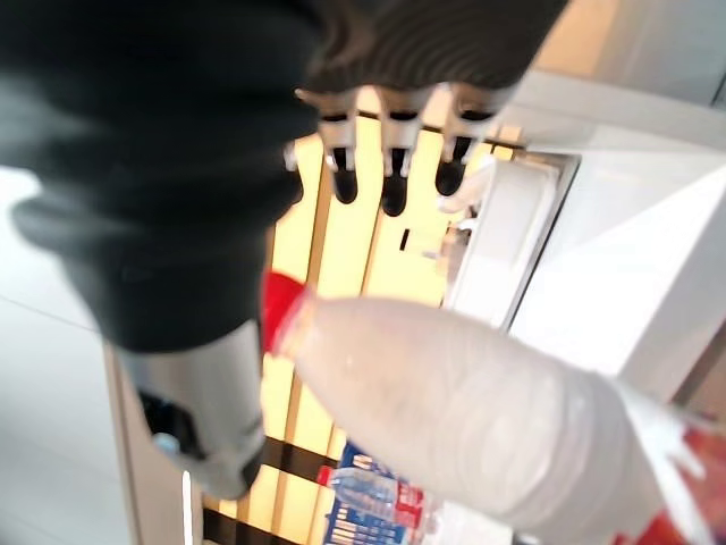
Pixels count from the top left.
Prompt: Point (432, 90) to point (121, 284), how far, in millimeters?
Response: approx. 135 mm

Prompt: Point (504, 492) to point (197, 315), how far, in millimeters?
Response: approx. 108 mm

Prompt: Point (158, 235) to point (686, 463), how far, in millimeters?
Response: approx. 150 mm

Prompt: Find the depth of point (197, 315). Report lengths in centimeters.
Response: approx. 6.7 cm

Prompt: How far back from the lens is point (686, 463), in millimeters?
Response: approx. 104 mm

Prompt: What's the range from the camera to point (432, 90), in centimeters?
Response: approx. 14.3 cm

